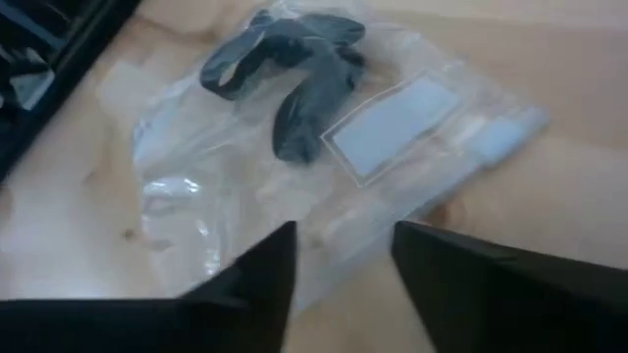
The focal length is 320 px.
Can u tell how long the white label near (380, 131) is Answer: around 4.8 centimetres
